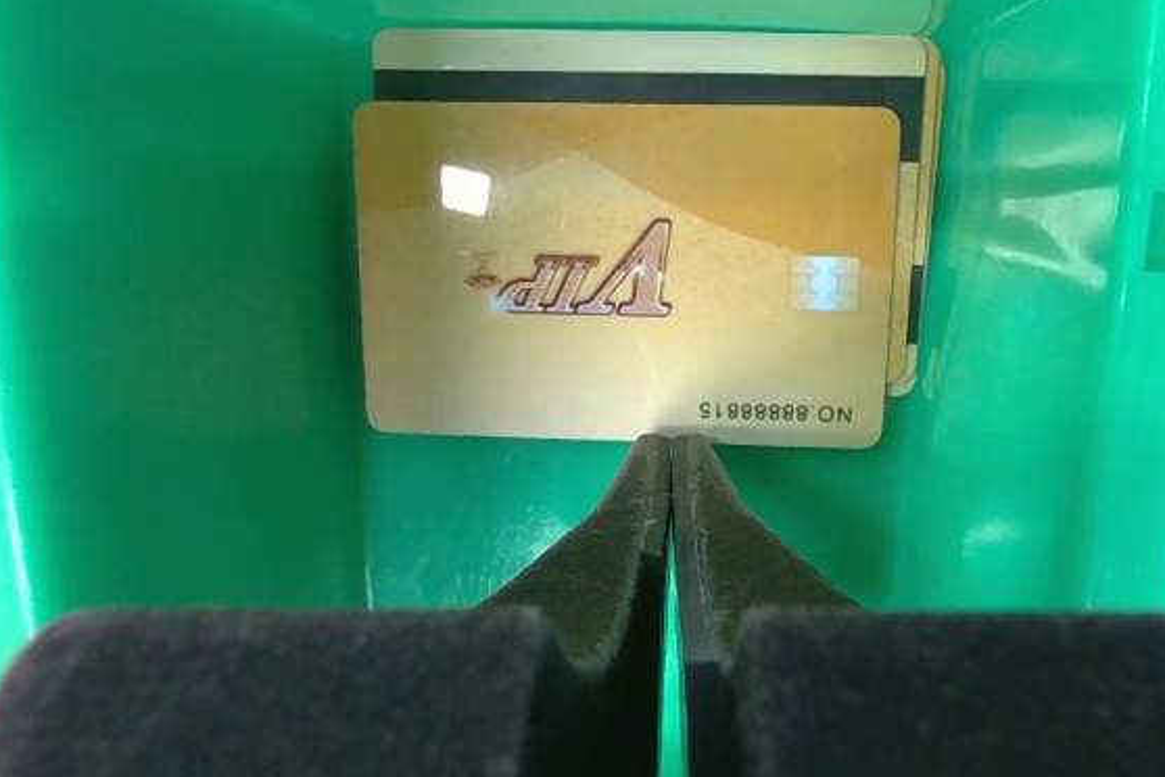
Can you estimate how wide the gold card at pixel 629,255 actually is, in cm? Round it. Approximately 5 centimeters.
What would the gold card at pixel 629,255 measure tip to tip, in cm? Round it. 8 centimeters.
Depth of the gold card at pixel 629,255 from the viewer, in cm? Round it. About 14 centimeters.
